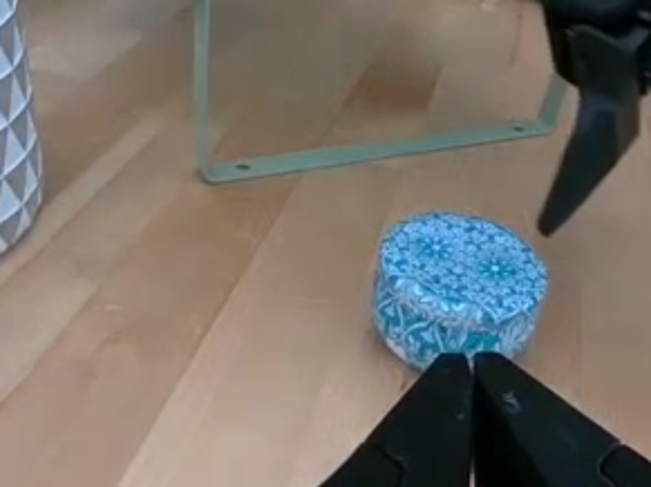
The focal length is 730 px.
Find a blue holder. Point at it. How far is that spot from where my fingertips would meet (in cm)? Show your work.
Where the fingertips would meet: pixel (465, 385), depth: about 11.0 cm
Blue holder: pixel (464, 282), depth: about 25.4 cm
Ahead = object depth - fingertip depth = 25.4 - 11.0 = 14.4 cm
Right of the fingertips: about 1.3 cm
Down from the fingertips: about -1.1 cm
Distance = sqrt(ahead^2 + right^2 + down^2) = sqrt(14.4^2 + 1.3^2 + (-1.1)^2) = 14.5 cm
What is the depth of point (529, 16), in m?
0.616
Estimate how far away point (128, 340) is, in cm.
25.9
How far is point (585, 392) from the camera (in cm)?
27.4
